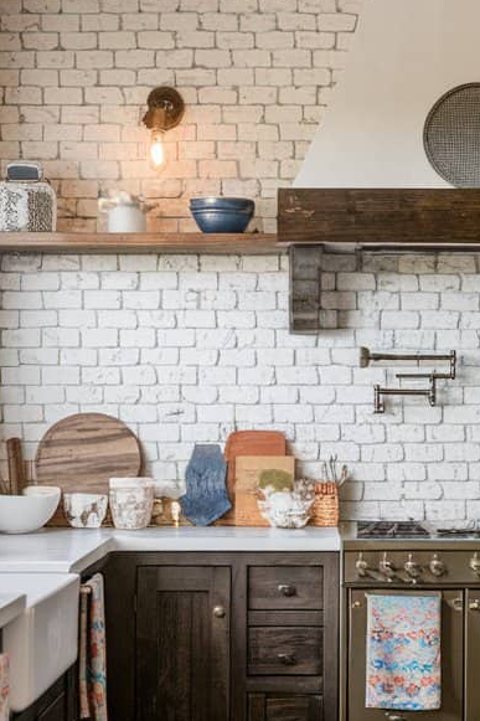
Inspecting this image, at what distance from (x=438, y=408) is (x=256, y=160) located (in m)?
1.37

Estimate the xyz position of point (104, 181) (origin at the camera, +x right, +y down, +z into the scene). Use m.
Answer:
(-0.59, -0.78, 5.92)

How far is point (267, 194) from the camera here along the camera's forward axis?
588cm

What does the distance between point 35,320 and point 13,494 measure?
78 centimetres

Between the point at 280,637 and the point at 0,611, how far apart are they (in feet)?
6.88

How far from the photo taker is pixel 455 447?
5.77m

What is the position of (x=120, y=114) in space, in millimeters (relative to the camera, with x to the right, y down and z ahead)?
(-522, -1079, 5938)

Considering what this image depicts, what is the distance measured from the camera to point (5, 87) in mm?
5961

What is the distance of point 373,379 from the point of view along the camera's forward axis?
5828 mm

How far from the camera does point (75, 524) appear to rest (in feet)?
18.4

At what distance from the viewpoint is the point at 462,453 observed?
5.77m

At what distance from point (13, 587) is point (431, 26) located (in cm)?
294

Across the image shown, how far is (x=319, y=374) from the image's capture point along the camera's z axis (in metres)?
5.84

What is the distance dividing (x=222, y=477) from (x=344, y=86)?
5.69 feet

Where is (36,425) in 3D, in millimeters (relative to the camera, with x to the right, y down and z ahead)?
(-901, 289, 5874)

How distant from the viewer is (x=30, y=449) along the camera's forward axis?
5.86m

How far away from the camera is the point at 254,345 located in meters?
5.86

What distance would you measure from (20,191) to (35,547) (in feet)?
5.24
